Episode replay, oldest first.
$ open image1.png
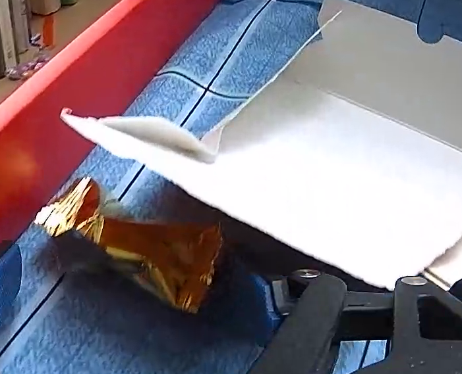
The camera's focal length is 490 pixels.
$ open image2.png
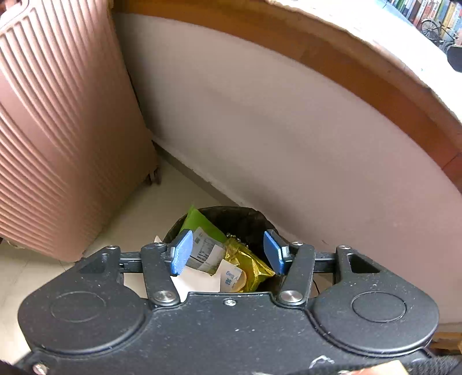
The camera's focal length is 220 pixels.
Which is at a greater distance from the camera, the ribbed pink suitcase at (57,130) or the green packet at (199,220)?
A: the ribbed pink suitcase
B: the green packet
B: the green packet
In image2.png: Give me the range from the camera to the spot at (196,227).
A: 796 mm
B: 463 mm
B: 463 mm
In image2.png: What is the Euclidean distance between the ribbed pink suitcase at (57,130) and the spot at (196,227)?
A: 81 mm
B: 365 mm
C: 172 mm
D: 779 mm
B: 365 mm
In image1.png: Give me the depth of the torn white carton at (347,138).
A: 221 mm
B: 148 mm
A: 221 mm
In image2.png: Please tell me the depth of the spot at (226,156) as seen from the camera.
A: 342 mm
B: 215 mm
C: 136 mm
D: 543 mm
D: 543 mm
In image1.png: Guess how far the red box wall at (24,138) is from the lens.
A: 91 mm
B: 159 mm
B: 159 mm
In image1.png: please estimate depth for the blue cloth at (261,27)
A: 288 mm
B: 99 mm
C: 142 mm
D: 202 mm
A: 288 mm
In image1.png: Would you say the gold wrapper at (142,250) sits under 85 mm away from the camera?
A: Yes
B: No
B: No
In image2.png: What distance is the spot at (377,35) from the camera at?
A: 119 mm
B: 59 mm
A: 119 mm
